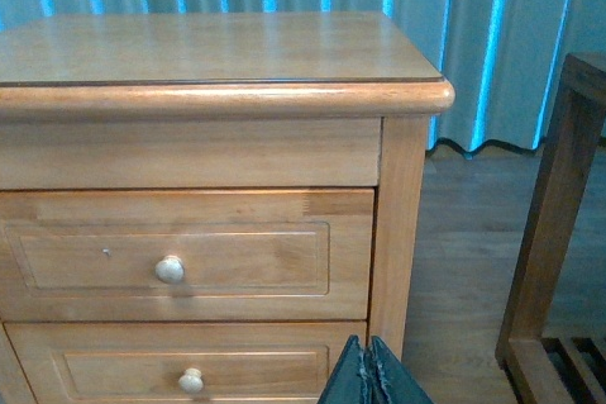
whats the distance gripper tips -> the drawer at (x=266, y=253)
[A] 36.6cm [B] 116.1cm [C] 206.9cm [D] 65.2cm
A
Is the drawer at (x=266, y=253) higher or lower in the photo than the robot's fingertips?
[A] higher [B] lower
A
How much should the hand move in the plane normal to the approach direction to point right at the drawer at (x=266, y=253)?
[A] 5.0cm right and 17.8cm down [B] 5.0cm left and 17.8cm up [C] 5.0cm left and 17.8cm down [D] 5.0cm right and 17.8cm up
C
